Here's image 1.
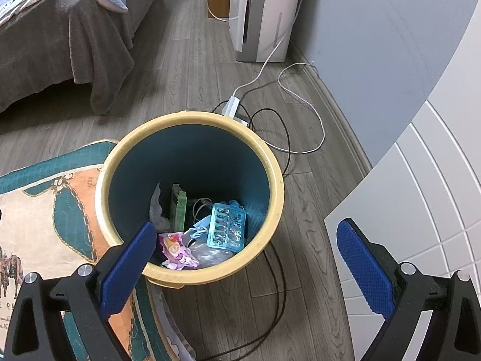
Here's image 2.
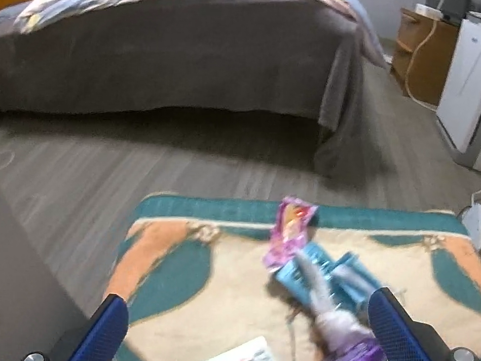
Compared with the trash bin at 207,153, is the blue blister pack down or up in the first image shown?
Down.
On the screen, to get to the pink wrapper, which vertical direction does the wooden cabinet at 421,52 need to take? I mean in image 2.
Down.
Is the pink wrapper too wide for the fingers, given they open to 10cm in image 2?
No.
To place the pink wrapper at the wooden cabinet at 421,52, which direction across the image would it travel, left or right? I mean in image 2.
Right.
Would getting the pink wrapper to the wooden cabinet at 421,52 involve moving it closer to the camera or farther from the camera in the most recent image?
Farther.
